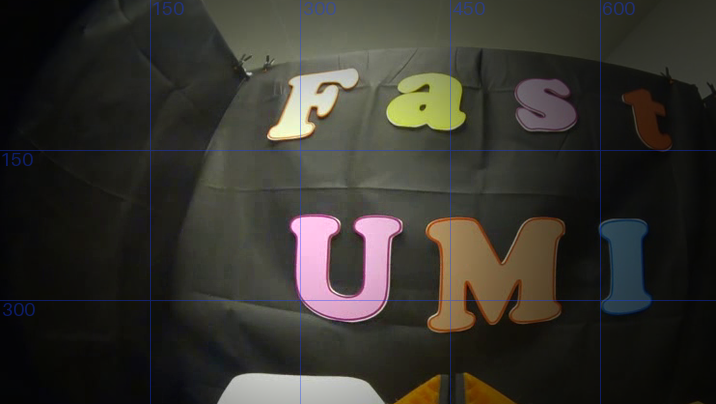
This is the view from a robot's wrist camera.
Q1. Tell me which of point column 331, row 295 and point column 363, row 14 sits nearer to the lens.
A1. point column 331, row 295

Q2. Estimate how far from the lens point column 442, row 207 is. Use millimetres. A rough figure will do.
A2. 713 millimetres

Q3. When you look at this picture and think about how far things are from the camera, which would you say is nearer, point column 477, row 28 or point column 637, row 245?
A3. point column 637, row 245

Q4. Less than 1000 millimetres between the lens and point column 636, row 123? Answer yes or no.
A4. yes

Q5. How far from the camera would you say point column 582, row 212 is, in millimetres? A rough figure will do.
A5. 578 millimetres

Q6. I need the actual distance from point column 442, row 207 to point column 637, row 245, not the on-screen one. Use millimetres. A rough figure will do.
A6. 503 millimetres

